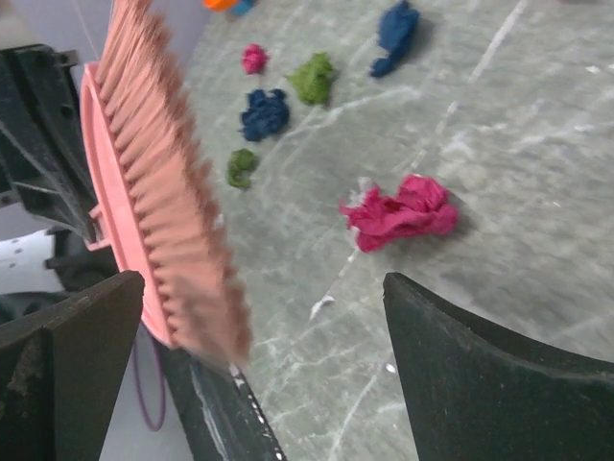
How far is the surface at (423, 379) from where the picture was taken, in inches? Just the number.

4.3

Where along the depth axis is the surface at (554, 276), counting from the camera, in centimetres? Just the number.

24.6

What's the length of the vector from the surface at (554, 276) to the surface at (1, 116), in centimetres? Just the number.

33.1

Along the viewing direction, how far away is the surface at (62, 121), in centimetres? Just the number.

24.5

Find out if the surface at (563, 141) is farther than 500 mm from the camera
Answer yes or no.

no

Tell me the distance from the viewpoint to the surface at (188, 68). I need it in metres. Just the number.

0.680

